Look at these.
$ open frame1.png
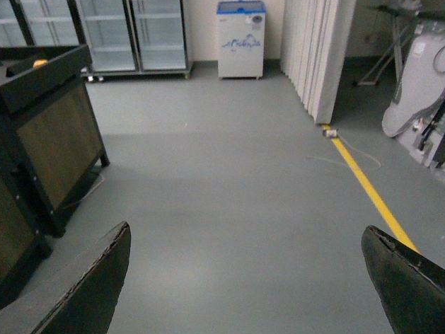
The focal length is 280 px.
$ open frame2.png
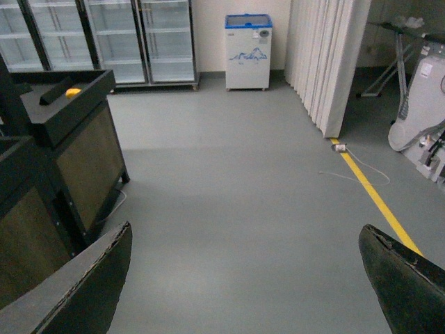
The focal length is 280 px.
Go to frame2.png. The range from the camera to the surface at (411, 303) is 7.6 cm.
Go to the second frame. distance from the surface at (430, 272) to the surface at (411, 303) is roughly 1.0 cm
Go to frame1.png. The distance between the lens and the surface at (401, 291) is 8.0 cm.
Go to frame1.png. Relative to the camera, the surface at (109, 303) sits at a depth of 8.4 cm.
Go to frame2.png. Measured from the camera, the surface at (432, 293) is 6.9 cm away.
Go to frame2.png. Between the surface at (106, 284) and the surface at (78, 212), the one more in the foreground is the surface at (106, 284).
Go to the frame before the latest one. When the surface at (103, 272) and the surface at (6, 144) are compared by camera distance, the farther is the surface at (6, 144).
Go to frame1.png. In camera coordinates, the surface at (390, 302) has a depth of 8.5 cm.
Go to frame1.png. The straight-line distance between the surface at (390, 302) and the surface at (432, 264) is 1.8 cm.
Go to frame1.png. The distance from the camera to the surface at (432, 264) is 7.7 cm.
